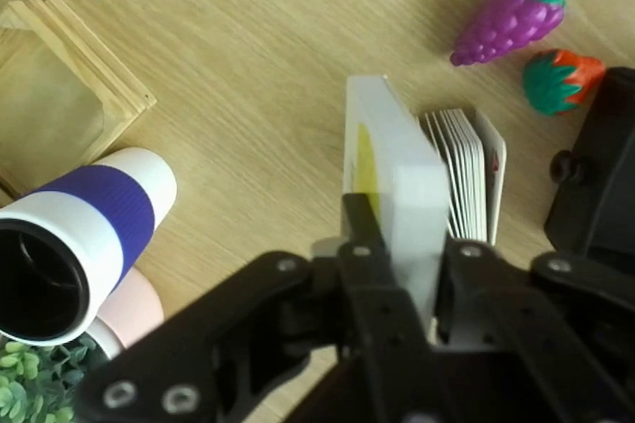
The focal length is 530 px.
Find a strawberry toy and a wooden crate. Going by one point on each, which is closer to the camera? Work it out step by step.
Strawberry toy: at (564, 82), depth ≈ 33.6 cm
Wooden crate: at (88, 52), depth ≈ 39.0 cm
Comparison: 33.6 < 39.0
Closer to the camera: strawberry toy
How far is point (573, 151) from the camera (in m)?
0.384
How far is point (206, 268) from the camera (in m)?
0.476
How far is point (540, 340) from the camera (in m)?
0.089
